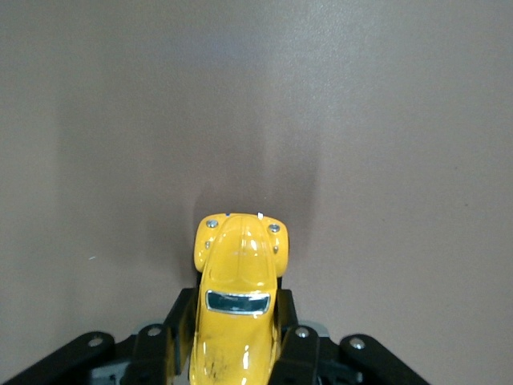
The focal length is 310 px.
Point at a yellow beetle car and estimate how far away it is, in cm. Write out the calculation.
Location: (241, 249)
Opposite edges: (198, 298), (274, 301)
Span in pixels = sqrt((274 - 198)^2 + (301 - 298)^2) = 76 px
Actual span ≈ 3.4 cm
Distance from the camera = focal length * actual span / span in pixels = 310 * 3.4 / 76 = 13.9 cm
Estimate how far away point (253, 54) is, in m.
0.17
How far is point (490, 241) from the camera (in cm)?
18.1
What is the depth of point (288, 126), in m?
0.17
